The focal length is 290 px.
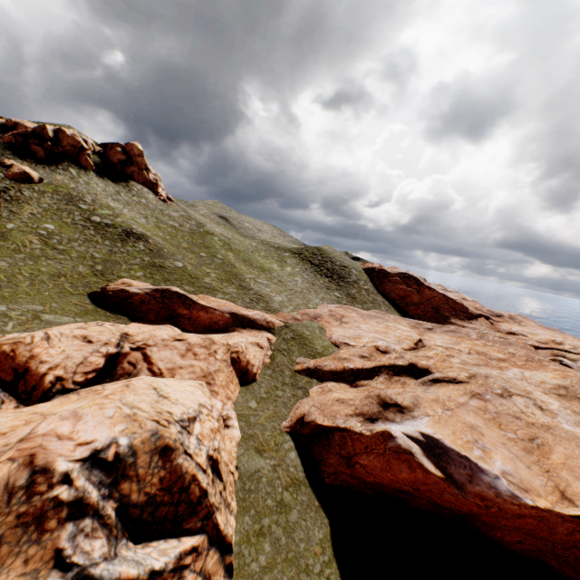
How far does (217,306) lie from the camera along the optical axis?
29578mm

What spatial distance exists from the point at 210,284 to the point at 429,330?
3385 centimetres

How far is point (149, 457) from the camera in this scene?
11.9 metres

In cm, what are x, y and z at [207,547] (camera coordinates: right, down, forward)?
(-345, 1074, 1208)

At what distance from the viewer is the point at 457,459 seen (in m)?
17.0

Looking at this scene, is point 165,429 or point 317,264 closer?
point 165,429

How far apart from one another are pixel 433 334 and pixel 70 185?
58175 millimetres

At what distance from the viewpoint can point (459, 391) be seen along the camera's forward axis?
24938 millimetres

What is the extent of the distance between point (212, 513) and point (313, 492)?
778 cm

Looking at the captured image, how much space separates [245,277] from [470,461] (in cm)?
3279

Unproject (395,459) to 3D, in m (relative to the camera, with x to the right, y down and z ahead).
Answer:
(6.09, 9.74, 16.72)

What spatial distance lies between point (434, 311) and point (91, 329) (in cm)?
5747

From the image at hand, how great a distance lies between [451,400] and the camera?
22.7 m

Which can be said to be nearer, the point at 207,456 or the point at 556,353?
the point at 207,456

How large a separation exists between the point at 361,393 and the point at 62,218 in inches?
1578

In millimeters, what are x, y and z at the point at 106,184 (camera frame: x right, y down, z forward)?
(-30889, -17771, 48812)

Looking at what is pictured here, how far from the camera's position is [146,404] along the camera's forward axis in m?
13.9

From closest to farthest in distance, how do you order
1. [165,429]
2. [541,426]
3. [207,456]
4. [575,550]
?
1. [165,429]
2. [207,456]
3. [575,550]
4. [541,426]

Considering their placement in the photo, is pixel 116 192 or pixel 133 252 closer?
pixel 133 252

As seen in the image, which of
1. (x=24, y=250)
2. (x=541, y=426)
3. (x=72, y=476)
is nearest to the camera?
(x=72, y=476)

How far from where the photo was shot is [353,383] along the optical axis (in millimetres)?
27125

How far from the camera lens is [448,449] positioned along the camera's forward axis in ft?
56.7

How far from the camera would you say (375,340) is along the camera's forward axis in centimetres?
3509
